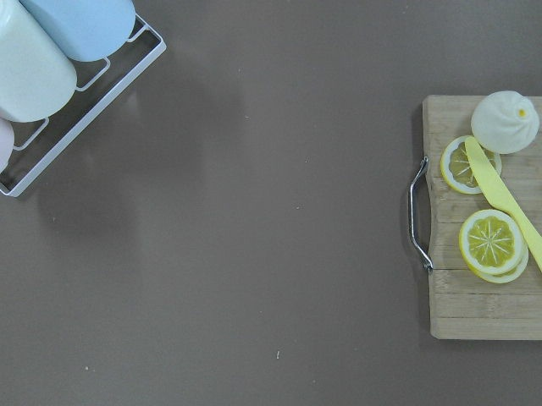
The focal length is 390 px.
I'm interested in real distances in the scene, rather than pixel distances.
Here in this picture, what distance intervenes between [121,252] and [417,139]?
32.0cm

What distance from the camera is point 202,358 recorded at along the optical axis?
1.243 feet

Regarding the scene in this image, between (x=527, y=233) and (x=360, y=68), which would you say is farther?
(x=360, y=68)

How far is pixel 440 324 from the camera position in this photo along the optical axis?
1.199ft

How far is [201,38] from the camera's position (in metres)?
0.422

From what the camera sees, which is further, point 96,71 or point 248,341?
point 96,71

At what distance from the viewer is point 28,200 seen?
402mm

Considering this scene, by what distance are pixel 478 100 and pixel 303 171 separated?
18.7cm

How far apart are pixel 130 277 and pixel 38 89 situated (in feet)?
0.614

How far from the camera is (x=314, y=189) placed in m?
0.398

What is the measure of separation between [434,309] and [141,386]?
0.288m

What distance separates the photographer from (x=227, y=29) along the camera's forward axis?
1.386ft

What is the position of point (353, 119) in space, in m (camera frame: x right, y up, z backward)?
(0.085, 0.089, -0.407)

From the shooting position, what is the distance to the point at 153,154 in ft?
1.333

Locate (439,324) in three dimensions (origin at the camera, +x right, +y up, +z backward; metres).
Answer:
(0.157, -0.111, -0.366)

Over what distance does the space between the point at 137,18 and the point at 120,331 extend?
32.5 centimetres

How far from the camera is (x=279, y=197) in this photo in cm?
39.8

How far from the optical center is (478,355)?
374 millimetres

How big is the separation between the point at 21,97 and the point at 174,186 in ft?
0.495

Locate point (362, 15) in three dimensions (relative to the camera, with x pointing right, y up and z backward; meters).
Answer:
(0.097, 0.204, -0.422)
